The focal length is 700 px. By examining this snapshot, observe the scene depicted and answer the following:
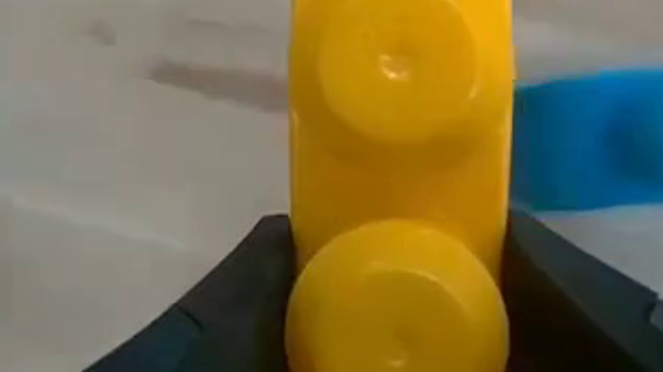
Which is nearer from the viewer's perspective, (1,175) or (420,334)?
(420,334)

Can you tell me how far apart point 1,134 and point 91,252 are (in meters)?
0.043

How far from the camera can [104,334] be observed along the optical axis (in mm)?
198

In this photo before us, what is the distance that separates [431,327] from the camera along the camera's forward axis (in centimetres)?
8.1

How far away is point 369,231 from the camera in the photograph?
85 mm

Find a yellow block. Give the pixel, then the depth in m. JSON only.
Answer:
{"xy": [401, 175], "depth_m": 0.090}

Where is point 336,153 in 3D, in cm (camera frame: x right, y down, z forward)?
(0.1, -0.4, 8.9)

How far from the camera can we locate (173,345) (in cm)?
6.7

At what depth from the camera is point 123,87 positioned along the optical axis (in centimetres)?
19.7

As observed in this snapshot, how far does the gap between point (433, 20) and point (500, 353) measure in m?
0.040

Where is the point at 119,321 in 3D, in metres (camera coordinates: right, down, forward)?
(-0.059, 0.037, 0.198)

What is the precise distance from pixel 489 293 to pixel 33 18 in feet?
0.543

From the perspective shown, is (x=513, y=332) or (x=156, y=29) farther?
(x=156, y=29)

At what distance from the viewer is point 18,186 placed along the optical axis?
0.198 meters

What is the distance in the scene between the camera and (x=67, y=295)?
0.198 m

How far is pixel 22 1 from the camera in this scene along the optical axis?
0.648 feet

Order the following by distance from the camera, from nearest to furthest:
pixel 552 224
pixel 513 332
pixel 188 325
pixel 188 325 < pixel 513 332 < pixel 552 224

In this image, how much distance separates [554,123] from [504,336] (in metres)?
0.077
